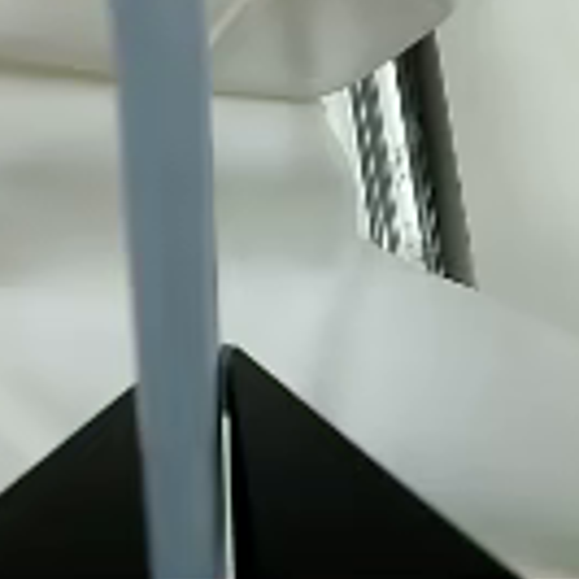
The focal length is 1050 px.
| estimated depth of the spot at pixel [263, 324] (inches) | 12.0 |
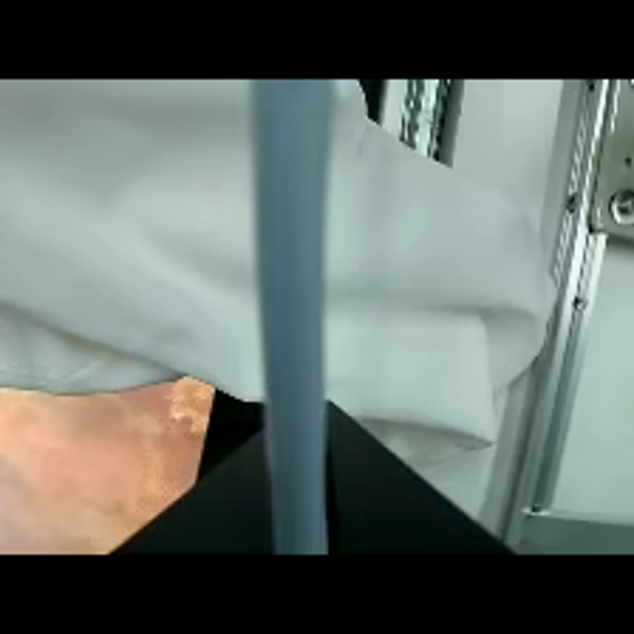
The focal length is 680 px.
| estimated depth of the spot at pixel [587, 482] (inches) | 15.9 |
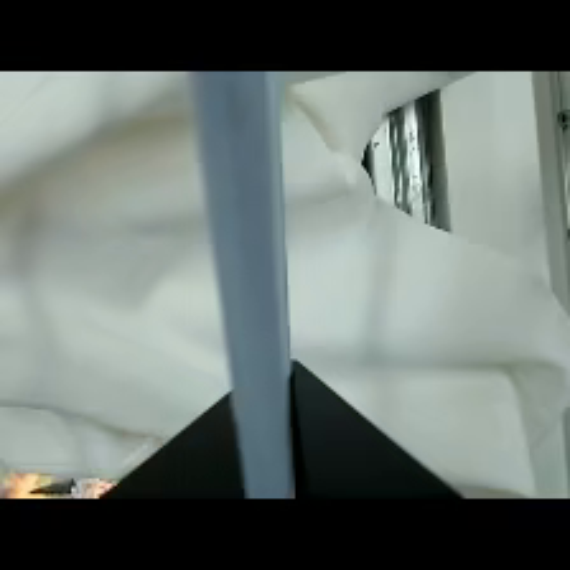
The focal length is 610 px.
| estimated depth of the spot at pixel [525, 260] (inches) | 14.1 |
